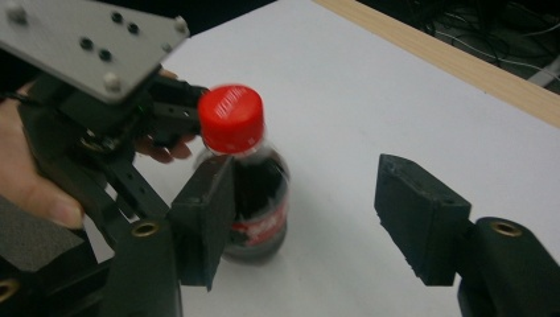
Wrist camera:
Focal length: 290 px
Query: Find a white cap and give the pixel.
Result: Not found
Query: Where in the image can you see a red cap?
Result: <231, 119>
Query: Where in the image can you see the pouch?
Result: Not visible
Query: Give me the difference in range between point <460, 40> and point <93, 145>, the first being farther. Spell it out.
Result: One hundred thirty-one centimetres
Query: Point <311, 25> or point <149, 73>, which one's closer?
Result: Point <149, 73>
